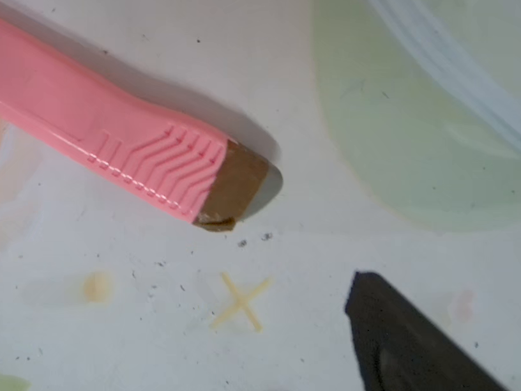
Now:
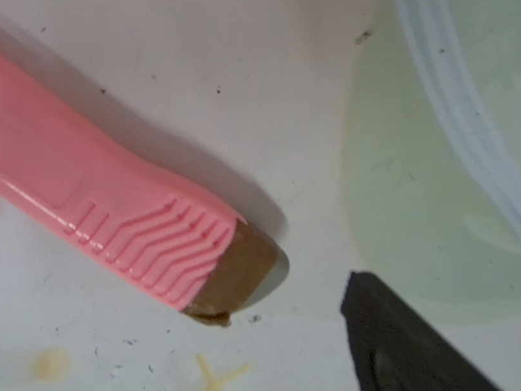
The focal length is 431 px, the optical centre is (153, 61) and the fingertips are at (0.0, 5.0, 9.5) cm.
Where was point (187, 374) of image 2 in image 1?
[215, 291]
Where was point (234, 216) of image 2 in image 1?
[225, 138]
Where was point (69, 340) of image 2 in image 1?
[109, 264]
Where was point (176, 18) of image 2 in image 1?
out of view
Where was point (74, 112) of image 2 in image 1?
[84, 67]
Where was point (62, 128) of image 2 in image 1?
[75, 78]
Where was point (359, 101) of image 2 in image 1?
[322, 35]
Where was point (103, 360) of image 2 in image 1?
[140, 281]
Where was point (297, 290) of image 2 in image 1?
[298, 207]
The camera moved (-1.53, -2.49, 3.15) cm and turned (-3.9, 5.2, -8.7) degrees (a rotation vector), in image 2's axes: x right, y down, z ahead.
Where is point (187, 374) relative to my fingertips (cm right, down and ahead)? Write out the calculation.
In image 1: (215, 291)
Lens distortion: small
Corrected for the turn = (215, 291) rotated by (3.9, -5.2, 8.7) degrees = (142, 257)
Shift in y = 257 − 374 = -117 px
Pixels from centre = 257 − 61 = 196 px
Depth = (focal length × move down − pixels from centre × move ahead) ÷ shift = (431 × (-2.49) − 196 × 3.15) ÷ (-117) = (-1073.19 − 617.4) ÷ (-117) = -1690.59 ÷ (-117) = 14.4 cm
Right of the camera ≈ 1.2 cm
Down from the camera ≈ 9.8 cm
From the fingertips = (right, down, depth) − fingertips = (1.2, 9.8, 14.4) − (0.0, 5.0, 9.5) = (1.2, 4.8, 4.9) cm
Between the fingers? no
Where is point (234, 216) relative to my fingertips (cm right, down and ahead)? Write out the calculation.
In image 1: (225, 138)
Lens distortion: small
Corrected for the turn = (225, 138) rotated by (3.9, -5.2, 8.7) degrees = (175, 114)
Shift in y = 114 − 216 = -102 px
Pixels from centre = 114 − 61 = 53 px
Depth = (focal length × move down − pixels from centre × move ahead) ÷ shift = (431 × (-2.49) − 53 × 3.15) ÷ (-102) = (-1073.19 − 166.95) ÷ (-102) = -1240.14 ÷ (-102) = 12.2 cm
Right of the camera ≈ 2.3 cm
Down from the camera ≈ 4.1 cm
From the fingertips = (right, down, depth) − fingertips = (2.3, 4.1, 12.2) − (0.0, 5.0, 9.5) = (2.3, -0.9, 2.7) cm
Between the fingers? no
